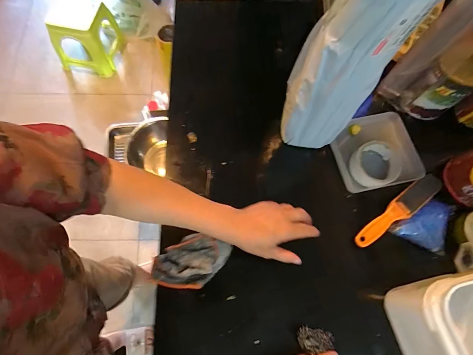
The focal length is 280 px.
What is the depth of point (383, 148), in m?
0.566
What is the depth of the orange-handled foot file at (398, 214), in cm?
53.0
